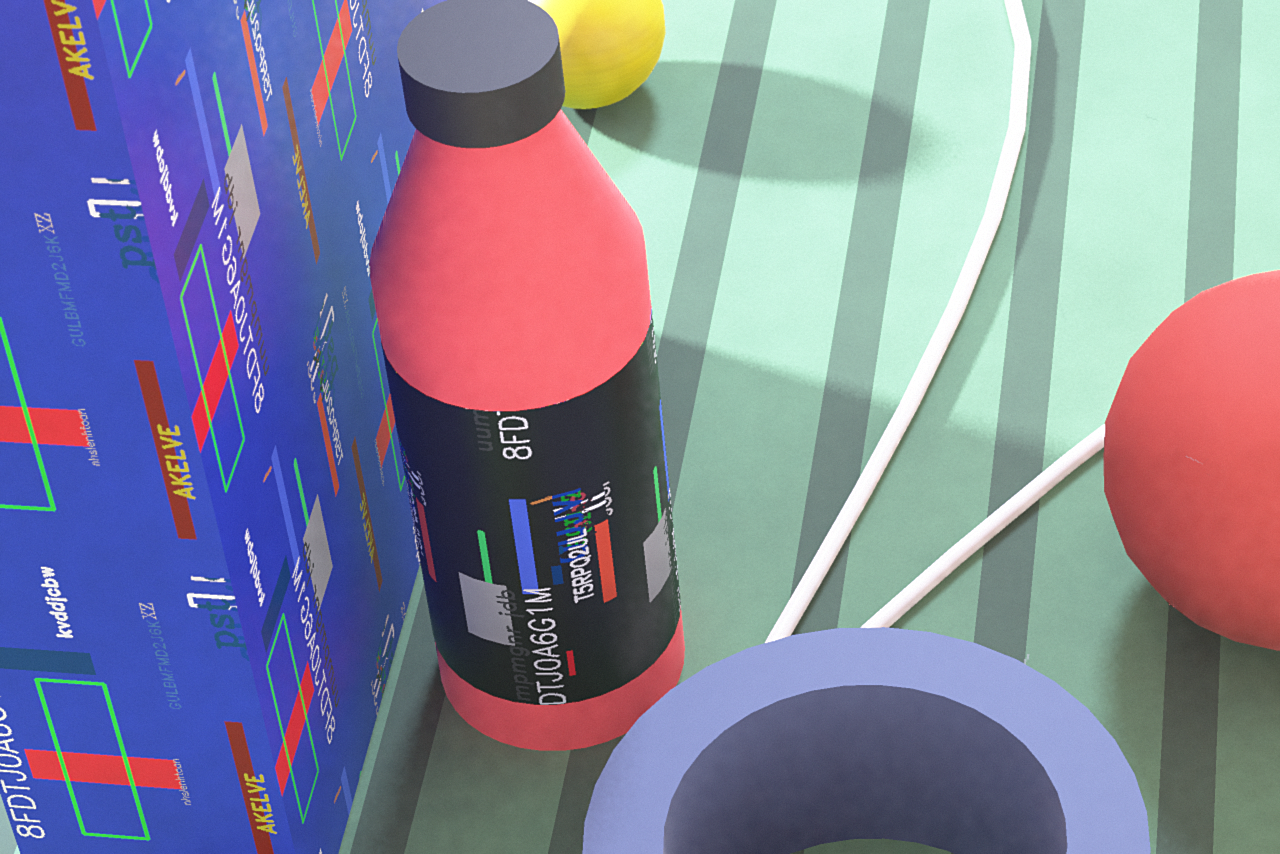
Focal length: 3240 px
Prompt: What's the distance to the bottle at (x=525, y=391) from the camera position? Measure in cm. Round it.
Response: 62

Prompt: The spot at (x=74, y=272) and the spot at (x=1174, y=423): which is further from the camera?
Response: spot at (x=1174, y=423)

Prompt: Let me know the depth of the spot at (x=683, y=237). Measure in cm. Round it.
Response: 81

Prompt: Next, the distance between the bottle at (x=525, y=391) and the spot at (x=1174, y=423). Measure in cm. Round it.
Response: 14

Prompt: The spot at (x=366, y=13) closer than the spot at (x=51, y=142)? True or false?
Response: False.

